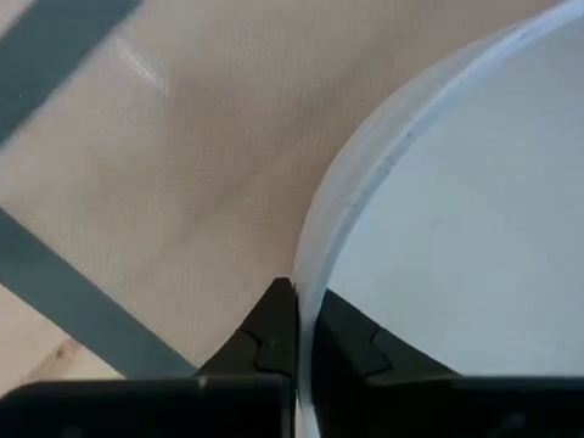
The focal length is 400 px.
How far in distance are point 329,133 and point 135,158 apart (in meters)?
0.080

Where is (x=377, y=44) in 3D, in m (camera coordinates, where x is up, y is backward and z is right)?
(0.069, -0.160, 0.034)

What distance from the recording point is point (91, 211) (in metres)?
0.154

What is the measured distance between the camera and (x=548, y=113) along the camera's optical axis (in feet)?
0.398

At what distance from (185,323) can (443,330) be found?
10.7 cm

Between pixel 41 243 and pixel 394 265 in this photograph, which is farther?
pixel 41 243

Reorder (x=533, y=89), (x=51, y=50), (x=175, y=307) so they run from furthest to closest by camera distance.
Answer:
(x=175, y=307) → (x=51, y=50) → (x=533, y=89)

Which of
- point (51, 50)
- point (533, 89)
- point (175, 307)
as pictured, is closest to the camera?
point (533, 89)

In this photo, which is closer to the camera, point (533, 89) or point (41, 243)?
point (533, 89)

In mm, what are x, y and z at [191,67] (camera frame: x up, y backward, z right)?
(58, -148, -39)

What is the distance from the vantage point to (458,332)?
0.462ft

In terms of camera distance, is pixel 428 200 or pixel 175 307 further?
pixel 175 307

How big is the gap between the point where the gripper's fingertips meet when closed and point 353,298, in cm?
2.3

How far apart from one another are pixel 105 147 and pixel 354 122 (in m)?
0.102

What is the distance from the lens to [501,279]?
144mm

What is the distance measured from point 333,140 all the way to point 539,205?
0.251 feet

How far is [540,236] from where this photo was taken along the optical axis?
0.465 ft

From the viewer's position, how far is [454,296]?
0.139 meters

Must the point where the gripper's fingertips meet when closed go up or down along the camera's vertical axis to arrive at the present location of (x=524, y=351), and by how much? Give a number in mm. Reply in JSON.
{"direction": "down", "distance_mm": 27}

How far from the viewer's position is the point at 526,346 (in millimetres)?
147

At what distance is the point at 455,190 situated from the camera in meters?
0.128

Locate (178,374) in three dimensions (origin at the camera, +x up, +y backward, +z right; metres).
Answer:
(-0.074, -0.183, -0.055)

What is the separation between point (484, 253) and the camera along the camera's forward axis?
140 mm

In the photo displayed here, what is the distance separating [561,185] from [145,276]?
0.158 metres

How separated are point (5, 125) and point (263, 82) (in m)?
0.100

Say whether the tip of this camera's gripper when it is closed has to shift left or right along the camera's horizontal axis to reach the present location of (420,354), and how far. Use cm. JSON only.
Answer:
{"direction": "right", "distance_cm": 2.1}

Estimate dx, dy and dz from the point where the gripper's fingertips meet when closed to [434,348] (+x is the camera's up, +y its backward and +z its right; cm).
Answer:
(-2.4, -2.8, 4.8)
